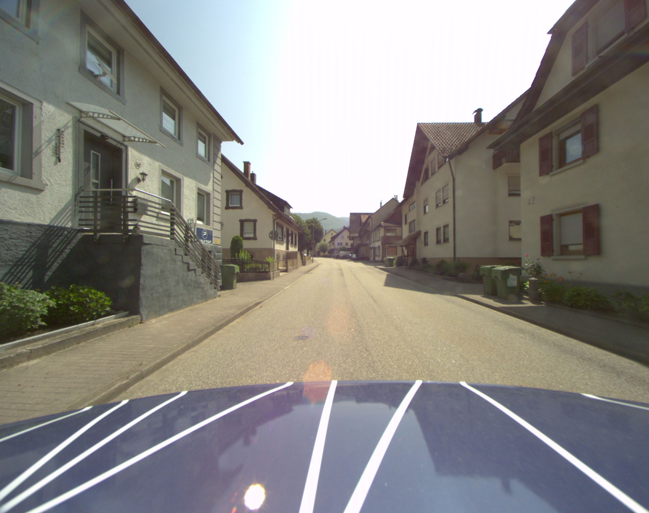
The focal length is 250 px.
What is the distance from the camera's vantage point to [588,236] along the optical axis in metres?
7.19

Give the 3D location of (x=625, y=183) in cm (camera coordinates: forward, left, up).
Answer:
(627, -798, 193)

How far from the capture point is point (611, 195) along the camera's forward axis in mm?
6593

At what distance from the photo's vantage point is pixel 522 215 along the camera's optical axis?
992 centimetres

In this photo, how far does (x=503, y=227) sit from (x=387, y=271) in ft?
31.3

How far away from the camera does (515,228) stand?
1870cm

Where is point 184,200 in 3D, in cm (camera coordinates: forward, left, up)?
(905, 492, 199)

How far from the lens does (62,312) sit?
438cm

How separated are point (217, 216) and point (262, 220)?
8966mm

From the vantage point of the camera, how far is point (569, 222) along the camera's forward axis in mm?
8078

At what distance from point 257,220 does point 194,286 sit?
44.4ft

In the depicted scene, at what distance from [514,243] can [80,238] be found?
19646mm

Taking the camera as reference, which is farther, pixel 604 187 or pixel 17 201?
pixel 604 187

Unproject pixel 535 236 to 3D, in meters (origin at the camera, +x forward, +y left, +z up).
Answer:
(9.31, -8.19, 0.77)

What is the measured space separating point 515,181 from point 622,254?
10920 mm

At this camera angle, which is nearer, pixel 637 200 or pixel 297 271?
pixel 637 200

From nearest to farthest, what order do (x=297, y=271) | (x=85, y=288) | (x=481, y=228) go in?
1. (x=85, y=288)
2. (x=481, y=228)
3. (x=297, y=271)

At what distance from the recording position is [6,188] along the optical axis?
4.34 m

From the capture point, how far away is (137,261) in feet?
17.6

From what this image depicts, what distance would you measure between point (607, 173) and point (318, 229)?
2006 inches

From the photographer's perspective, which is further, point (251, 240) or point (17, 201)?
point (251, 240)

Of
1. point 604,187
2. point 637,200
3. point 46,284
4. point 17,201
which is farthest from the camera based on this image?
point 604,187

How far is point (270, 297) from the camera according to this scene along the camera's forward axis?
9989 millimetres
